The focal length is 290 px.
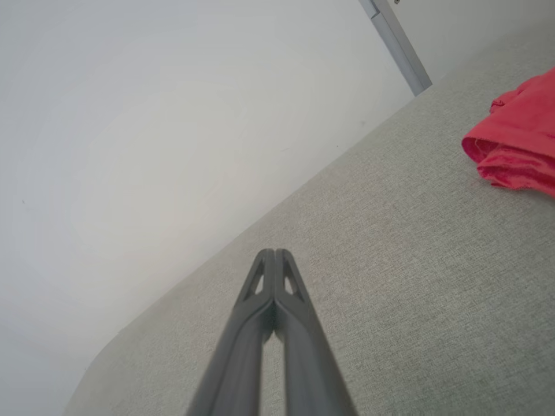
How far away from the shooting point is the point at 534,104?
0.640 feet

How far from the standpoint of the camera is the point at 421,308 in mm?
182

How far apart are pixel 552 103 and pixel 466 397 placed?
0.620 feet

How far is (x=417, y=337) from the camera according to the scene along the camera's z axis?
171mm

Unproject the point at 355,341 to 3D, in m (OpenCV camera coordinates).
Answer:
(0.055, 0.093, 0.195)

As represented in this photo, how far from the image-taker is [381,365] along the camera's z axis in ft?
0.570

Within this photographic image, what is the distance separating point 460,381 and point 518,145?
0.487ft

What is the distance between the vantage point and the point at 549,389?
12.0 cm

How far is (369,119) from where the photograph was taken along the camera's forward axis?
584 mm

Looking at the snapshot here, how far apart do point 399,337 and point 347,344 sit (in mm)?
38

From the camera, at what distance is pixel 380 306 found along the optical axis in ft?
0.662

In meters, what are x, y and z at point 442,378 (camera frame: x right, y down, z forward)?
(0.090, 0.092, 0.149)

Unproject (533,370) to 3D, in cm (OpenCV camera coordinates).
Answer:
(12.1, 7.6, 12.7)

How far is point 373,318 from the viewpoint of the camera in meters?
0.199

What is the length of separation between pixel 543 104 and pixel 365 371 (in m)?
0.209

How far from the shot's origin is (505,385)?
0.131 metres
